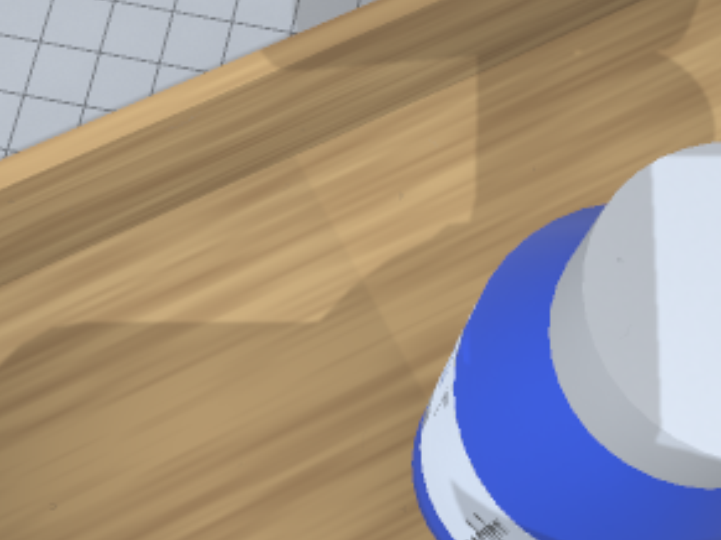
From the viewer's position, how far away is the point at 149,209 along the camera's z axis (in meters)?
0.182

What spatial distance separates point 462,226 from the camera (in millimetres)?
188

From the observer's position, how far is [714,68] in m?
0.202

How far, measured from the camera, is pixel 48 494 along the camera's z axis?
0.548ft

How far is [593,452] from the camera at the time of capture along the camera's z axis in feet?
0.329

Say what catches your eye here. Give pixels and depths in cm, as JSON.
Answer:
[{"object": "tray", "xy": [301, 338], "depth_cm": 17.9}, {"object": "bottle", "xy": [665, 372], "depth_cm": 8.8}]

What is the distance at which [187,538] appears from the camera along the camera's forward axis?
0.543 ft

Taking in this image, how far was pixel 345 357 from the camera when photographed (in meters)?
0.178
